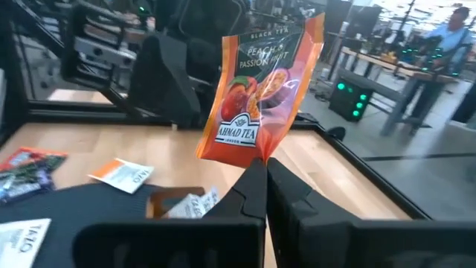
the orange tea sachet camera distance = 0.12 m.
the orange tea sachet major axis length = 0.08 m.
